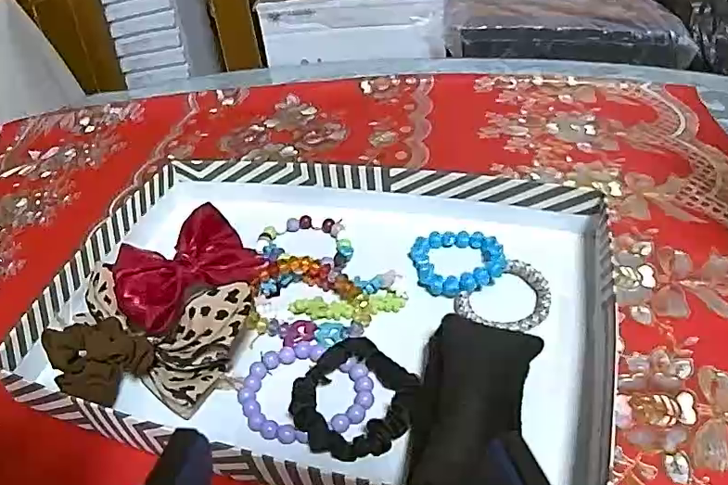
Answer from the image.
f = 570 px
[request] Scanning the photo from top to bottom, do you reach the shiny red fabric bow at pixel [210, 257] after the black scrunchie at pixel [380, 432]?
[reply] no
[request] In a NumPy image array indexed as img[row, col] with row 0 at the top, is the row index of the shiny red fabric bow at pixel [210, 257] smaller than that of the black scrunchie at pixel [380, 432]?
[reply] yes
[request] Suppose a straight sweep across the picture passes the shiny red fabric bow at pixel [210, 257] and then the black scrunchie at pixel [380, 432]. Does it end on the right or left side?
[reply] right
[request] If someone pokes the right side of the shiny red fabric bow at pixel [210, 257] from the camera's perspective, does it slide farther or closer with respect to the black scrunchie at pixel [380, 432]?
[reply] farther
